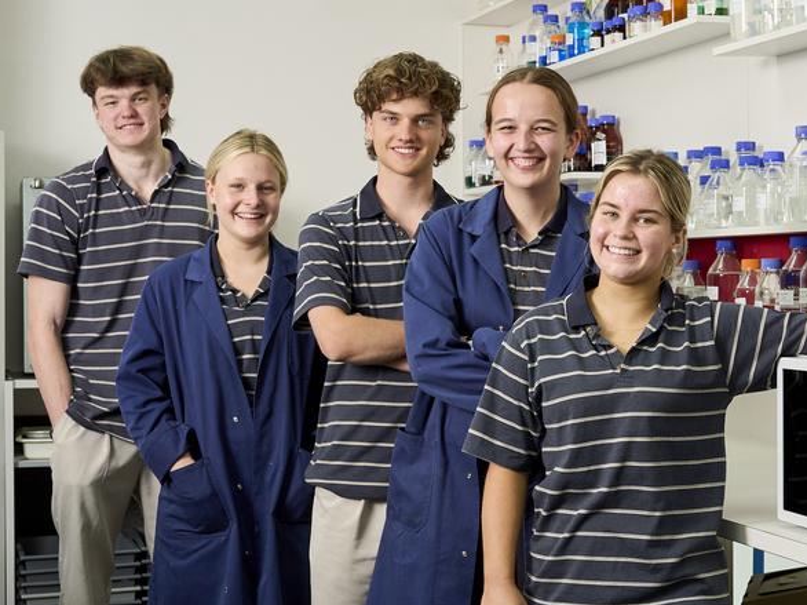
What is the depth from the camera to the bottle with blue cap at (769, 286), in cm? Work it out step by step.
Edges: (773, 258), (765, 307)
Real span parallel to the image plane: about 11.3 cm
Span in the image = sqrt((773 - 765)^2 + (307 - 258)^2) = 50 px
Focal length: about 1240 px
Distance = focal length * real span / span in the image = 1240 * 11.3 / 50 = 280.2 cm
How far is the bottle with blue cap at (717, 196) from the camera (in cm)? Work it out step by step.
Edges: (717, 157), (717, 228)
Real span parallel to the image plane: about 17.5 cm
Span in the image = 228 - 157 = 71 px
Distance = focal length * real span / span in the image = 1240 * 17.5 / 71 = 305.6 cm
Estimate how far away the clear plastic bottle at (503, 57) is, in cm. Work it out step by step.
Edges: (501, 33), (501, 78)
Real span parallel to the image plane: about 15.1 cm
Span in the image = 78 - 33 = 45 px
Distance = focal length * real span / span in the image = 1240 * 15.1 / 45 = 416.1 cm
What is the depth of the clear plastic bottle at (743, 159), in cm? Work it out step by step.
Edges: (738, 140), (738, 177)
Real span parallel to the image plane: about 8.8 cm
Span in the image = 177 - 140 = 37 px
Distance = focal length * real span / span in the image = 1240 * 8.8 / 37 = 294.9 cm
